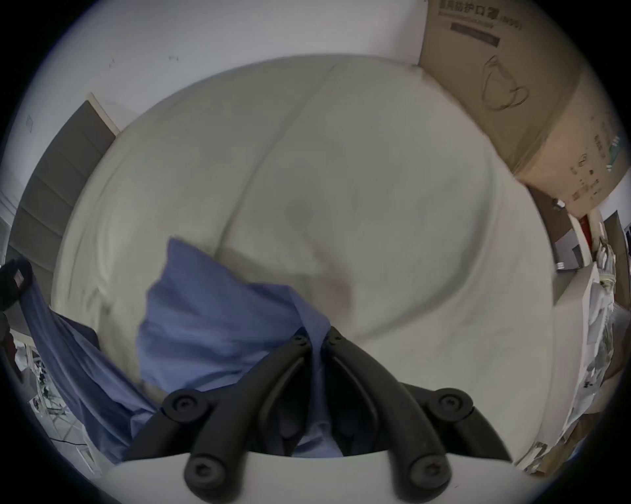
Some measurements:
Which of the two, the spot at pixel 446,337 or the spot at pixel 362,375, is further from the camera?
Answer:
the spot at pixel 446,337
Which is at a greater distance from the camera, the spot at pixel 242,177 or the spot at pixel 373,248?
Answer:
the spot at pixel 242,177
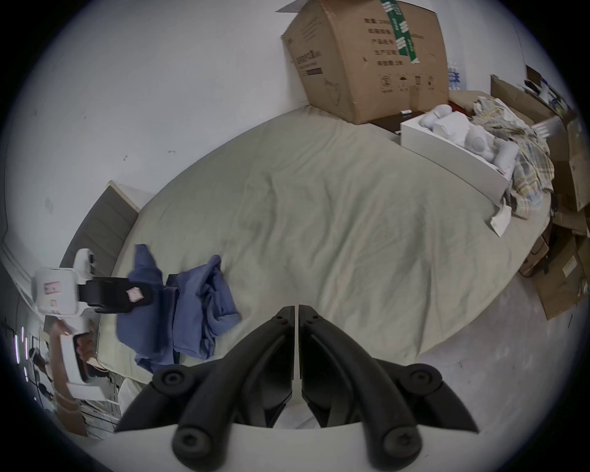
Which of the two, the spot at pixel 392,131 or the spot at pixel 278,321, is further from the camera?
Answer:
the spot at pixel 392,131
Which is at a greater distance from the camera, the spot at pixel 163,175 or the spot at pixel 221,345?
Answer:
the spot at pixel 163,175
